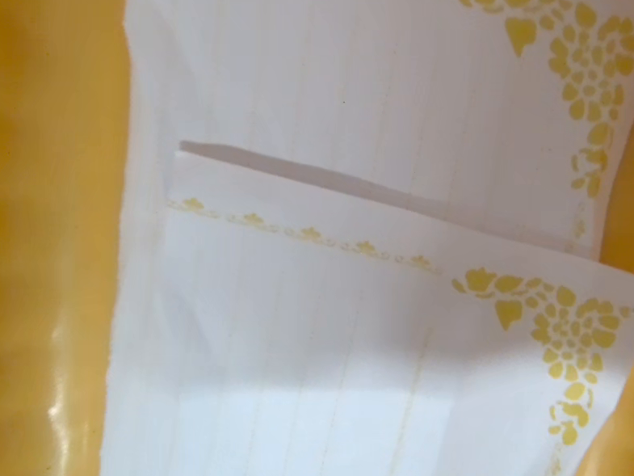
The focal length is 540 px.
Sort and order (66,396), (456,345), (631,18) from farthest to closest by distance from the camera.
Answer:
(66,396) → (456,345) → (631,18)

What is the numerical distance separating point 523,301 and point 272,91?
0.213 ft

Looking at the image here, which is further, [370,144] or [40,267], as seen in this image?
[40,267]

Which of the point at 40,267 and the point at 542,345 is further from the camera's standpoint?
the point at 40,267

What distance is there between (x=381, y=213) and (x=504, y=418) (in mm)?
52

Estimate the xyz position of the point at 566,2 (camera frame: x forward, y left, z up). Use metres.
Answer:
(0.095, -0.047, 0.042)

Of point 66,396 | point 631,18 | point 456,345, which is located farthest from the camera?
point 66,396

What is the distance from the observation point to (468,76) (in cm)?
10.2

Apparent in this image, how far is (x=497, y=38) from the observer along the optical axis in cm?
9.9

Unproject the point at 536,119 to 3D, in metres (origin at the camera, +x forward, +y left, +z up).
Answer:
(0.101, -0.044, 0.022)

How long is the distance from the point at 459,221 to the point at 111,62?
7.4 cm

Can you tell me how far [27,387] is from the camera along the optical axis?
0.139 m

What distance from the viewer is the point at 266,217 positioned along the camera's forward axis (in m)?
0.116

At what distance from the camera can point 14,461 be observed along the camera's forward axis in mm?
141

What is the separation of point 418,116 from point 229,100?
3.6 cm

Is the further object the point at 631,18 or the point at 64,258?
the point at 64,258

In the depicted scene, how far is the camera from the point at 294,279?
118 mm

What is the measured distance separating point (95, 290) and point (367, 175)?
0.064 metres

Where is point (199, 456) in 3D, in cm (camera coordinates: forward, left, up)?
(13.1, 2.4, -4.6)

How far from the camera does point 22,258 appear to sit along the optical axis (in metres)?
0.130

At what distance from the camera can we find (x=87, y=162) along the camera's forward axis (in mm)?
126

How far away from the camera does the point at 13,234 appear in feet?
0.419

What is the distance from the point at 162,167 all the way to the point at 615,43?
0.092 metres
